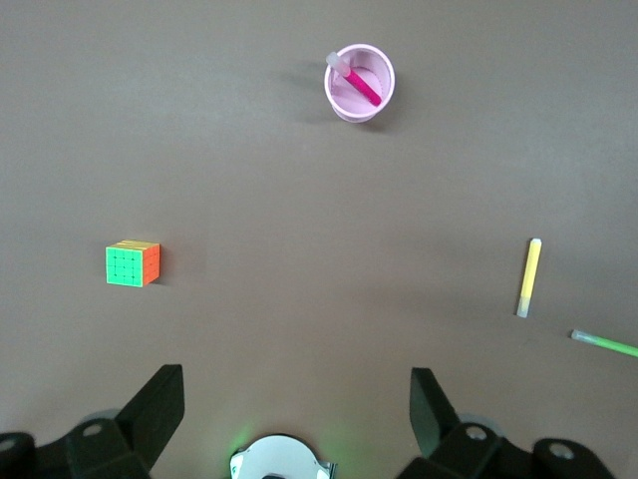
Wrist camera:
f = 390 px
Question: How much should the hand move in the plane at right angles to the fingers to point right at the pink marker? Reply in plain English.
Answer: 24mm right and 263mm up.

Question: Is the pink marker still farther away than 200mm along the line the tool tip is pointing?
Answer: yes

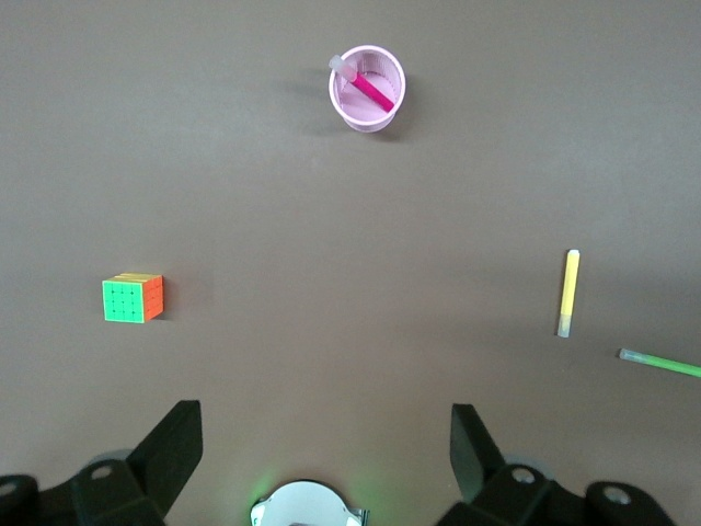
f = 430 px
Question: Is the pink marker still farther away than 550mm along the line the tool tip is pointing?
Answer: no

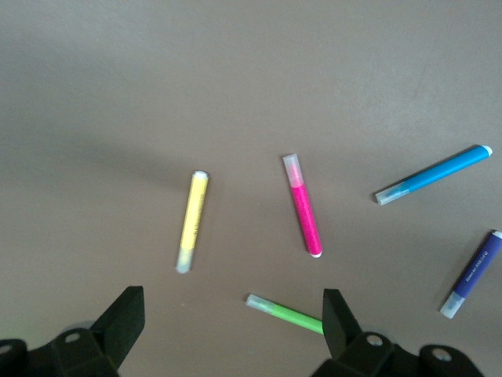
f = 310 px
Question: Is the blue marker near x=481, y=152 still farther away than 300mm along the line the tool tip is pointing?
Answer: no

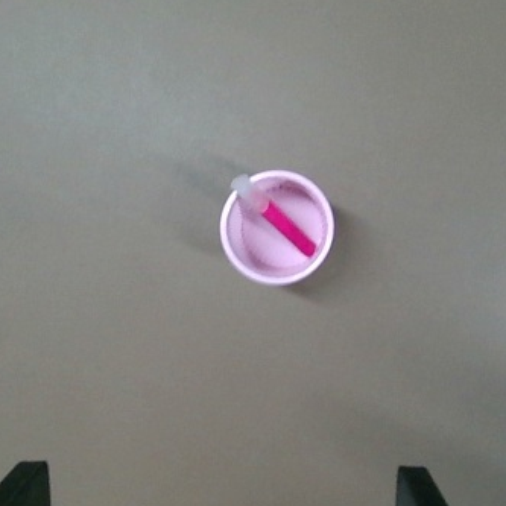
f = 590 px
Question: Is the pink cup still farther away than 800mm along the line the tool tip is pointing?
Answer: no

